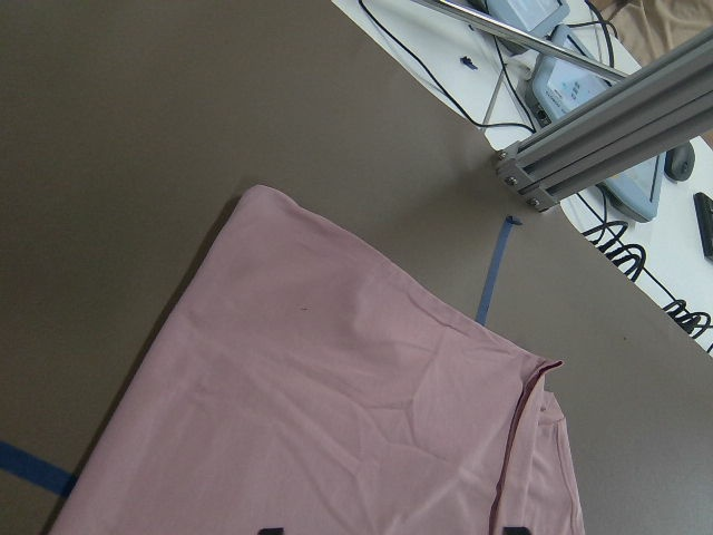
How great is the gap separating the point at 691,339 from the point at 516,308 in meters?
0.31

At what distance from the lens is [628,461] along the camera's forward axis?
476 mm

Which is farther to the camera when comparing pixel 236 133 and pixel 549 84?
pixel 549 84

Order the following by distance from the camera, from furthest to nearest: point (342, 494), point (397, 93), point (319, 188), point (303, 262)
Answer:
point (397, 93) → point (319, 188) → point (303, 262) → point (342, 494)

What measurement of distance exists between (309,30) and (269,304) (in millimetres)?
232

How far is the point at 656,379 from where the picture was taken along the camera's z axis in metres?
0.55

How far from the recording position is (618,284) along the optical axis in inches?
22.04

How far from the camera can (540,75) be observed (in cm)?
76.0

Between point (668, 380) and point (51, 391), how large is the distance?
1.901 feet

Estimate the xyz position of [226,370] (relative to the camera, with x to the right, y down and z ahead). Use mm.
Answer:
(-74, 56, 293)

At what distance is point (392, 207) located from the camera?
40.5cm

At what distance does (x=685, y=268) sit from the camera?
2.896 ft

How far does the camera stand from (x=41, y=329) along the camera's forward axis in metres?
0.25

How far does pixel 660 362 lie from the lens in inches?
22.07

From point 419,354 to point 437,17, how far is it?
1.735 feet

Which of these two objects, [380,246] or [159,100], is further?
[380,246]

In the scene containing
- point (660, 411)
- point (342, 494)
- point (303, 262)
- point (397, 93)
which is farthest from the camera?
point (660, 411)

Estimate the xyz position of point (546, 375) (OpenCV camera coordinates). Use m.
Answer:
(0.163, 0.090, 0.447)

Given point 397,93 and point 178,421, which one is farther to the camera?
point 397,93

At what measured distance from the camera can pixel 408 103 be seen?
454mm

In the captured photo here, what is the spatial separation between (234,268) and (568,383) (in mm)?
318

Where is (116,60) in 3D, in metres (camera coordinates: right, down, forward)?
(-0.146, -0.127, 0.314)

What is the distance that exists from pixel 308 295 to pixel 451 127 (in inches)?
9.27
